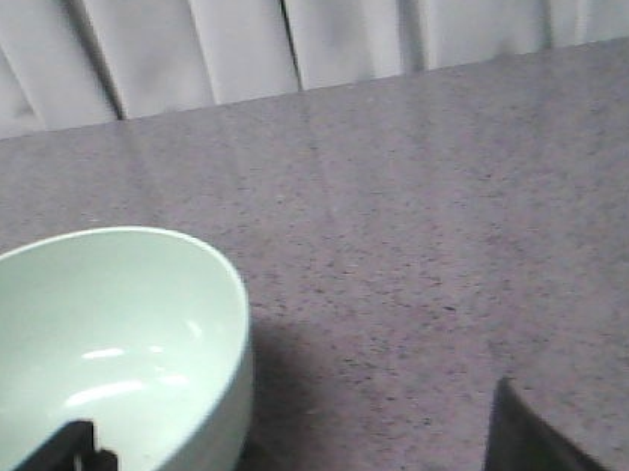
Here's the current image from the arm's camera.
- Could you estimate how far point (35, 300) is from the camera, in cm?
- approximately 40.6 cm
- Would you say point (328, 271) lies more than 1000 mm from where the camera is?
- nope
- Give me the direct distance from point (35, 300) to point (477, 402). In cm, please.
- approximately 24.5 cm
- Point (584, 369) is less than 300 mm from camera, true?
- nope
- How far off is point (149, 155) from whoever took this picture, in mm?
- approximately 700 mm
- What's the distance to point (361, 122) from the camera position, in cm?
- approximately 67.3 cm
